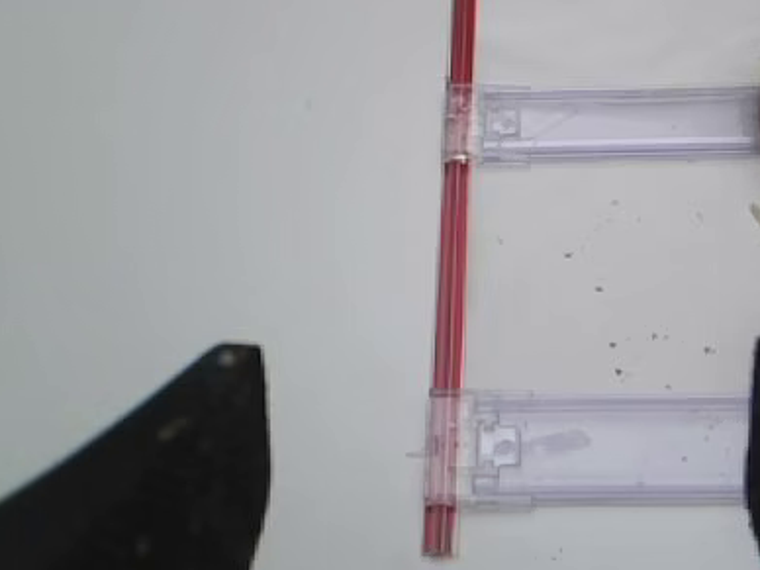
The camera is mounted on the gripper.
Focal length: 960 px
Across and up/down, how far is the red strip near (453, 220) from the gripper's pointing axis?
Left by 1.8 cm, down by 8.2 cm
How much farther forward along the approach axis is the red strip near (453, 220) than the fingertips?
24.8 cm
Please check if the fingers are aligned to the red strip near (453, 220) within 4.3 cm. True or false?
False
